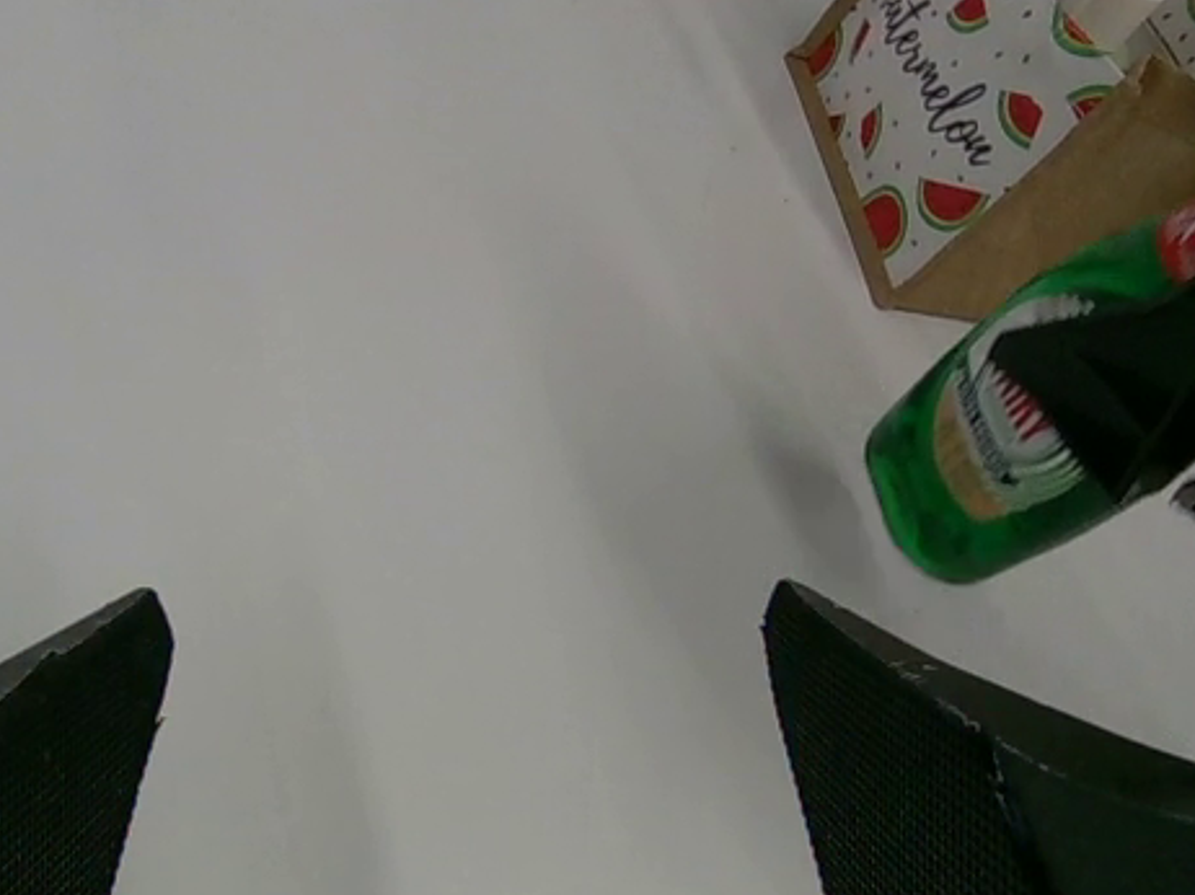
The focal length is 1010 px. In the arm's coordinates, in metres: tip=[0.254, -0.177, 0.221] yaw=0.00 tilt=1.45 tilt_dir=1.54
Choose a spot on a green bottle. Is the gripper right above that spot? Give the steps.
Green bottle: pixel (976, 482)
Going straight down, the gripper lands at: (264, 884)
Error right in the picture ≈ 0.223 m
Error up in the picture ≈ 0.131 m
Picture right, in the arm's axes = (cos(yaw), sin(yaw)) = (cos(0.00), sin(0.00)) = (1.000, 0.000)
Picture up, in the arm's axes = (-sin(yaw), cos(yaw)) = (0.000, 1.000)
Move = error right · picture right + error up · picture up = 0.223 · (1.000, 0.000) + 0.131 · (0.000, 1.000) = (0.223, 0.131) m
New position = tip + move = (0.254, -0.177) + (0.223, 0.131) = (0.477, -0.046) m
Length of the move = √(0.223² + 0.131²) = 0.259 m
Lined up (within 0.02 m)? 0.259 ≥ 0.02, so no
